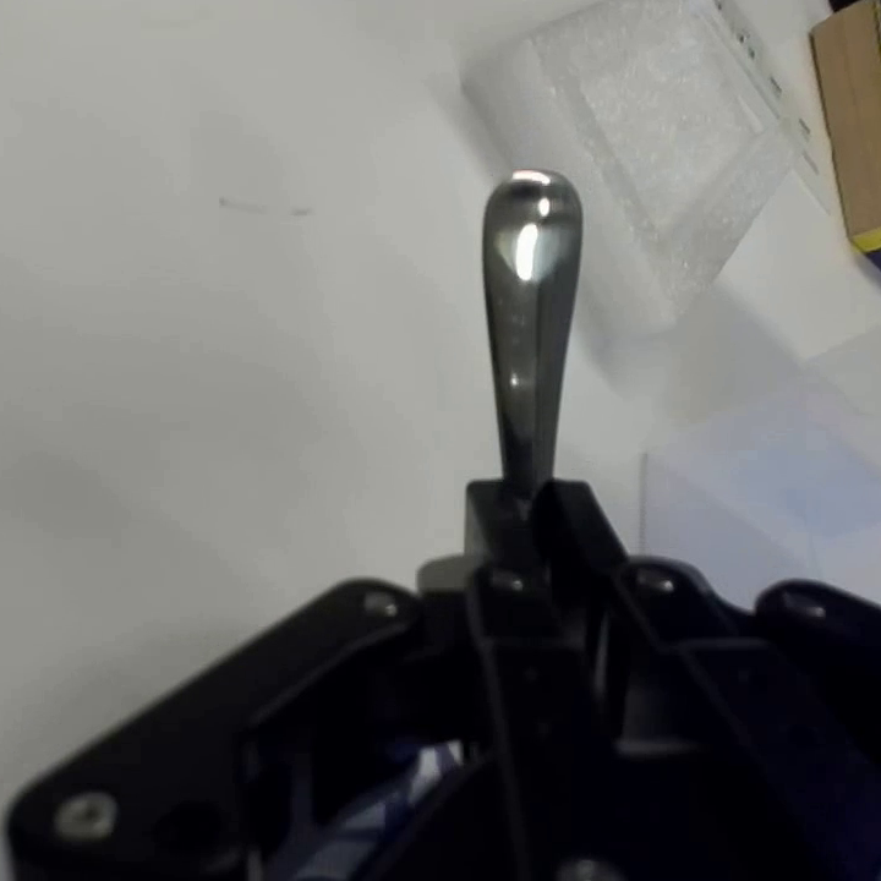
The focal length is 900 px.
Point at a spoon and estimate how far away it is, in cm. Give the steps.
Pixel: (531, 294)
Edge pixels: (532, 170), (532, 497)
Apparent span = 497 − 170 = 327 px
Physical span ≈ 6.3 cm
Distance = focal length × physical span / apparent span = 900 × 6.3 / 327 = 17.3 cm
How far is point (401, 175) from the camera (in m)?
0.29
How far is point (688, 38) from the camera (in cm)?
44.5
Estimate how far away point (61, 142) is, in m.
0.20
